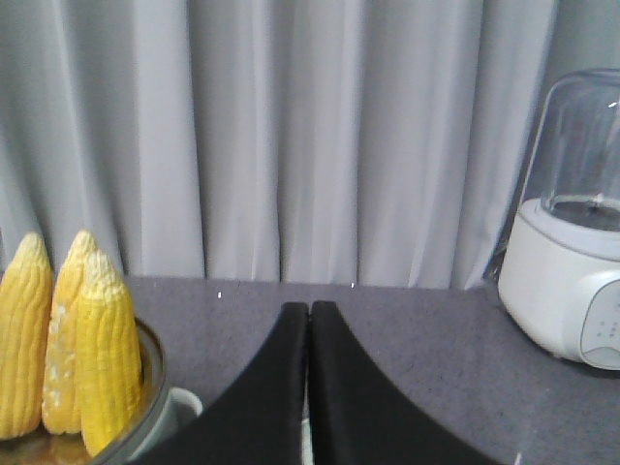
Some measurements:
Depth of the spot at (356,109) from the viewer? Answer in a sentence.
As far as I can tell, the spot at (356,109) is 0.677 m from the camera.
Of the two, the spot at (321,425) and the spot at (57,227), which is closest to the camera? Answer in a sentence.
Checking the spot at (321,425) against the spot at (57,227), the one with less depth is the spot at (321,425).
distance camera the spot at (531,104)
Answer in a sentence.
The estimated depth of the spot at (531,104) from the camera is 0.671 m.
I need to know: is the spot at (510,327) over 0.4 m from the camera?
Yep.
